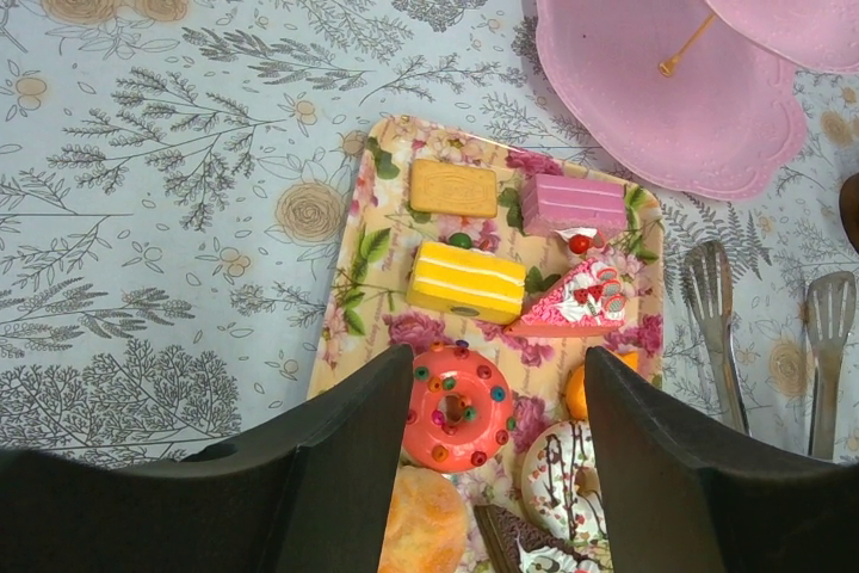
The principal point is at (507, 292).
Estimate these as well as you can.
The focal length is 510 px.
[request] How would the fingertips need to move, in centimeters along the camera axes x right, y up, z backward, to reach the red doughnut? Give x, y, z.
[reply] -1.6, -3.6, -12.2
